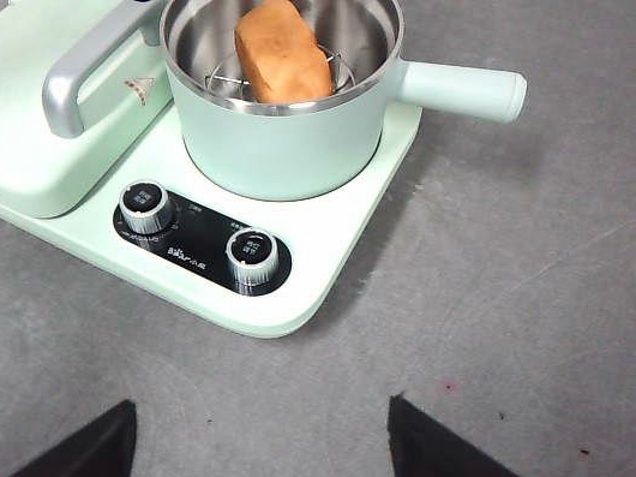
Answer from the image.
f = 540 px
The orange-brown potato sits 29 centimetres from the gripper's fingertips.
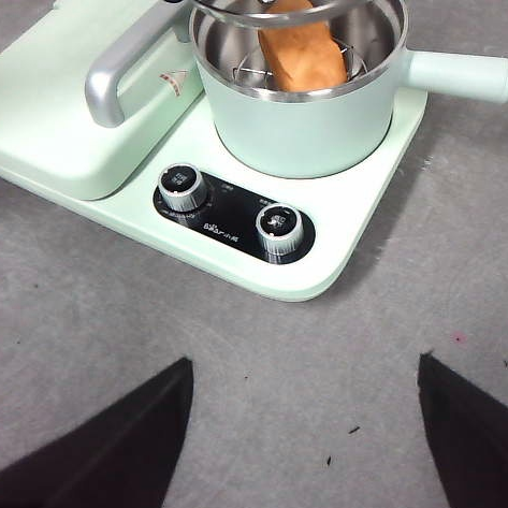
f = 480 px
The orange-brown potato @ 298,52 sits 28 centimetres from the gripper's fingertips.
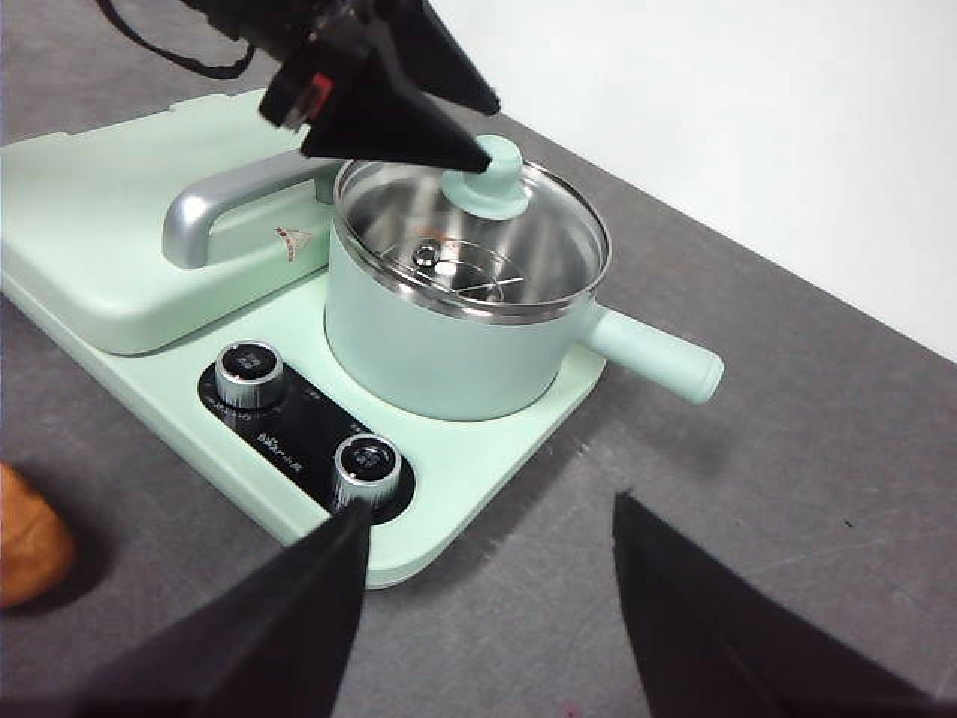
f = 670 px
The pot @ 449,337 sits 22 centimetres from the gripper's fingertips.
